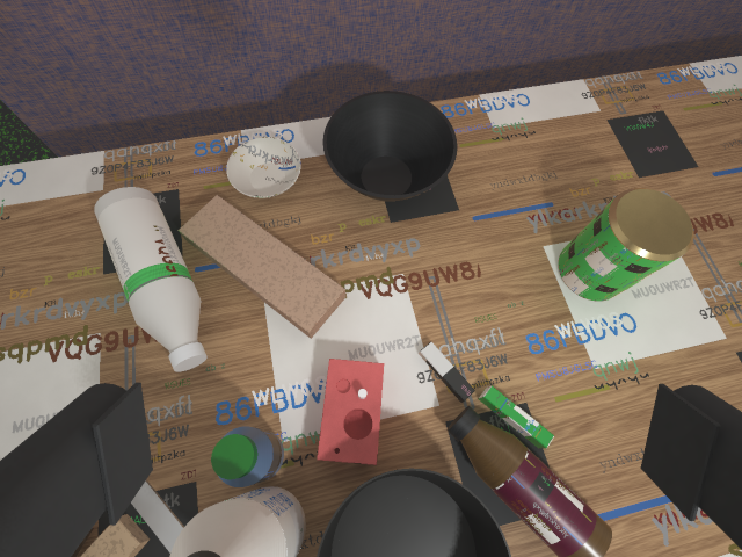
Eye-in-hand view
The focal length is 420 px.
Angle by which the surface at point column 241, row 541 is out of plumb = 29 degrees
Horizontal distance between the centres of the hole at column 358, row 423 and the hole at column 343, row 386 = 0.035 meters
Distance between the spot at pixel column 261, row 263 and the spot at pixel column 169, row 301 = 0.093 meters
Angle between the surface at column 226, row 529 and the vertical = 29 degrees
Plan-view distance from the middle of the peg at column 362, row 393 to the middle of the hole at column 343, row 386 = 0.019 meters
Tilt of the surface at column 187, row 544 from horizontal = 61 degrees
